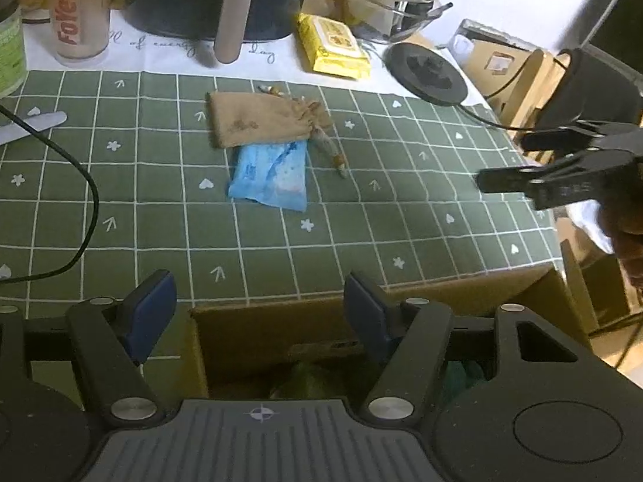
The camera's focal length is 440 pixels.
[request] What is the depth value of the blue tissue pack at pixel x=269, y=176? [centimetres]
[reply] Depth: 44.7 centimetres.
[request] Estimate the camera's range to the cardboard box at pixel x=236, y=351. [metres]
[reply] Looks like 0.233 metres.
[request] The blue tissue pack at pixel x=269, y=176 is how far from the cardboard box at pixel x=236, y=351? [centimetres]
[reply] Just about 23.7 centimetres.
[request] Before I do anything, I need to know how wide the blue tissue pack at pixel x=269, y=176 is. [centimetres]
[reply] Around 7.5 centimetres across.
